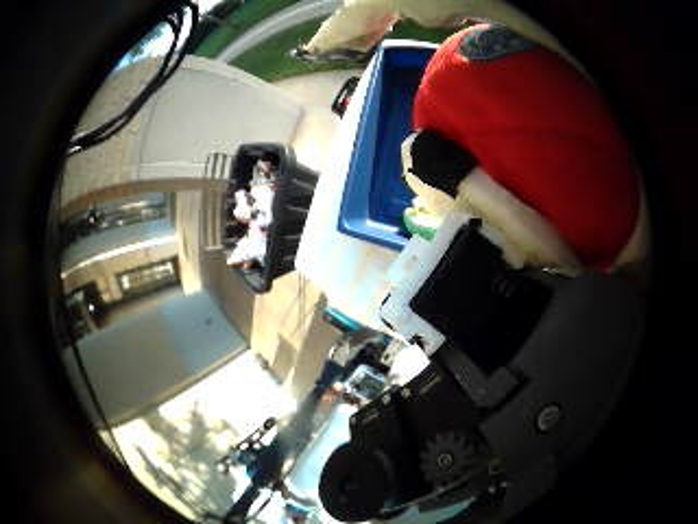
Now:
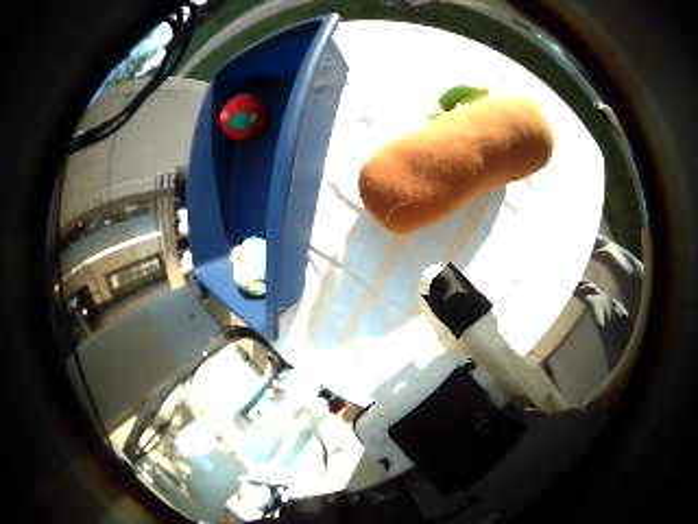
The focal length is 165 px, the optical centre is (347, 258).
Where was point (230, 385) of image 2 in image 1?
[246, 394]
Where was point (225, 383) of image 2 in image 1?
[242, 391]
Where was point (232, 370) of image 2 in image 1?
[249, 378]
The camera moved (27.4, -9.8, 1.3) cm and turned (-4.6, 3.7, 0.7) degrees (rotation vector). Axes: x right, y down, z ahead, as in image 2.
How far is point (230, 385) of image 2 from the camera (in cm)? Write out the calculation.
Match in image 1: (246, 394)
Lens distortion: too large to triangulate
Depth ≈ 203.8 cm
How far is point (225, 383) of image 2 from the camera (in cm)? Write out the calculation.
Match in image 1: (242, 391)
Lens distortion: too large to triangulate
Depth ≈ 202.6 cm
